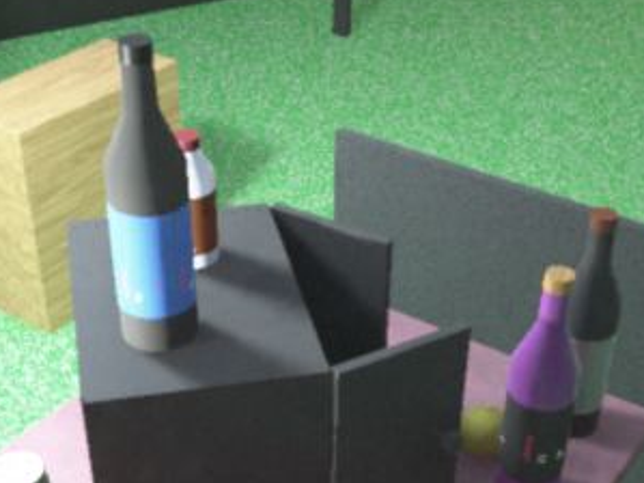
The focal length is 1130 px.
Q1. At what distance from the camera does pixel column 37, row 464 appear? Answer in cm. Return JSON.
A1. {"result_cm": 117}

Q2. Next, the distance between pixel column 360, row 468 and the bottle seen at column 595, row 320. Answer in cm. Return JSON.
A2. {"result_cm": 34}

Q3. Distance, pixel column 421, row 432 to pixel column 74, row 447? Answer in cm. Return JSON.
A3. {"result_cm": 45}

Q4. What is the true 3D distance from pixel column 37, row 464 to pixel column 485, row 328? Answer in cm. Return JSON.
A4. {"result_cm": 84}

Q5. Say which is nearer to the lens: pixel column 74, row 447 or pixel column 421, row 432. Return JSON.
A5. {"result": "pixel column 421, row 432"}

Q6. please estimate depth for the bottle seen at column 595, row 320
Answer in cm. Return JSON.
A6. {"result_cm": 129}

Q7. How far from the camera would you say pixel column 485, row 328 is? Answer in cm. Return JSON.
A7. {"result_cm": 179}

